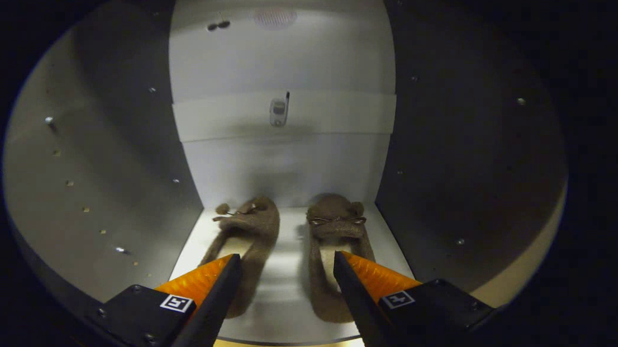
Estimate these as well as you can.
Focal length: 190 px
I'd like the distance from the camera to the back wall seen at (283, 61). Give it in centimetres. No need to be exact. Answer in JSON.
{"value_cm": 22}
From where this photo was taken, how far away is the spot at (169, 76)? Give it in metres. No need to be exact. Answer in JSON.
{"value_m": 0.20}
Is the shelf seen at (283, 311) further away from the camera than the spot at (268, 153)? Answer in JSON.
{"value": false}
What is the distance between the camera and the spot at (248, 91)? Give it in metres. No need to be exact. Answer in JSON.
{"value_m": 0.24}
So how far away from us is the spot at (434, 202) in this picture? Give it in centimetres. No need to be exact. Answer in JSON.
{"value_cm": 20}
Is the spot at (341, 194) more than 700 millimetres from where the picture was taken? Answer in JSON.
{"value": false}
